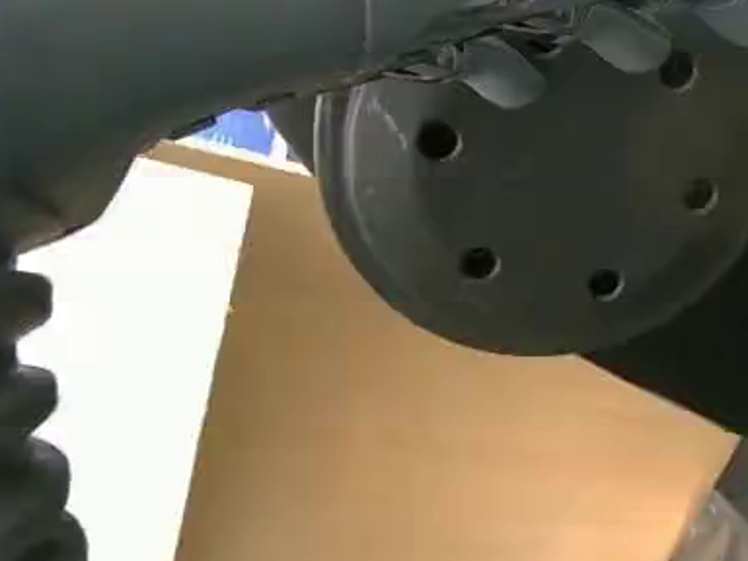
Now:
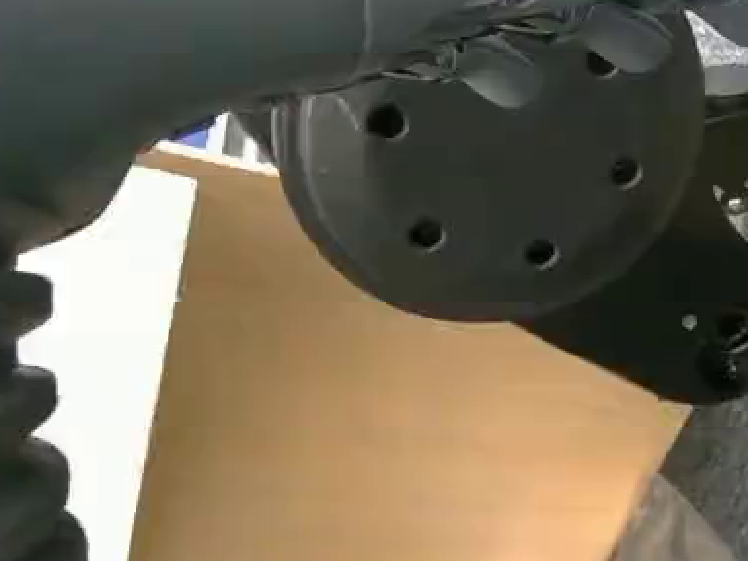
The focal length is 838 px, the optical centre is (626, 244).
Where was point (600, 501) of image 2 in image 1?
[654, 516]
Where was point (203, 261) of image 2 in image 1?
[261, 266]
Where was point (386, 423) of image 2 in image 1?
[439, 431]
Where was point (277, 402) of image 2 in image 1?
[331, 407]
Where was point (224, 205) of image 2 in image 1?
[287, 211]
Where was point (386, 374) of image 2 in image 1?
[440, 382]
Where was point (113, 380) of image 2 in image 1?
[163, 392]
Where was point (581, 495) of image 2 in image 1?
[634, 509]
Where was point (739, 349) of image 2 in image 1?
out of view
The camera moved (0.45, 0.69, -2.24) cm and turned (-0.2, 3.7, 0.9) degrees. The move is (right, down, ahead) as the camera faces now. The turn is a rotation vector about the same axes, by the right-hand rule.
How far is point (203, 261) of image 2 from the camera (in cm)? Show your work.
Same point in image 1: (261, 266)
Lens distortion: small
With the camera's turn undone = (261, 266) rotated by (0.2, -3.7, -0.9) degrees = (195, 270)
Disparity in y = 270 - 261 = 9 px, too small to triangulate
Depth ≈ 72.0 cm
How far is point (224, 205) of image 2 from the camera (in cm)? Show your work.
Same point in image 1: (287, 211)
Lens distortion: small
With the camera's turn undone = (287, 211) rotated by (0.2, -3.7, -0.9) degrees = (222, 213)
Disparity in y = 213 - 205 = 8 px, too small to triangulate
Depth ≈ 70.7 cm
